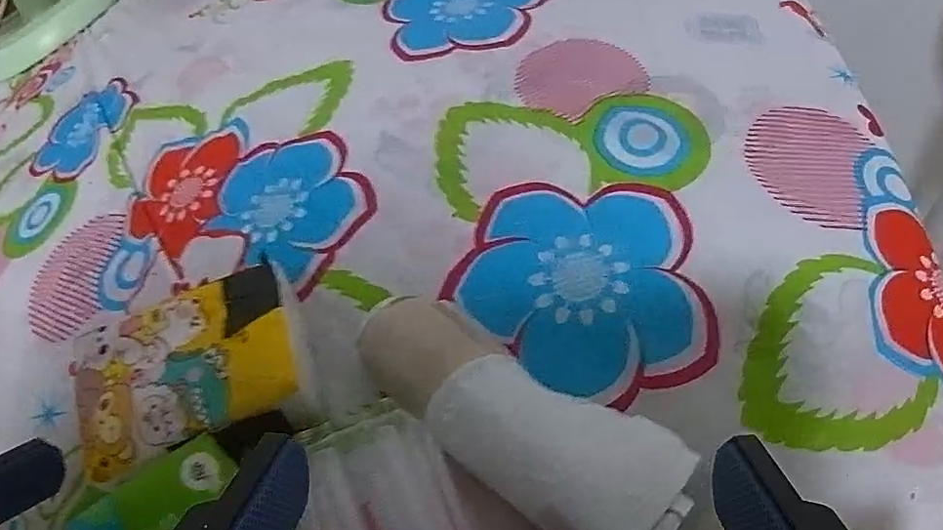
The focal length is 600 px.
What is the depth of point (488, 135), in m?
0.215
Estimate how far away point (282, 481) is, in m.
0.100
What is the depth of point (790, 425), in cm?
14.3
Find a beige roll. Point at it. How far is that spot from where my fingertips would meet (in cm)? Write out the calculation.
Where the fingertips would meet: at (513, 449), depth ≈ 12.9 cm
Beige roll: at (415, 347), depth ≈ 14.8 cm
Ahead = object depth - fingertip depth = 14.8 - 12.9 = 1.9 cm
Right of the fingertips ≈ -2.4 cm
Down from the fingertips ≈ -2.0 cm
Distance = √(ahead² + right² + down²) = √(1.9² + (-2.4)² + (-2.0)²) = 3.7 cm
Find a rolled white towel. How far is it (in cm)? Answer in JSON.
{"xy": [571, 443], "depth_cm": 12.8}
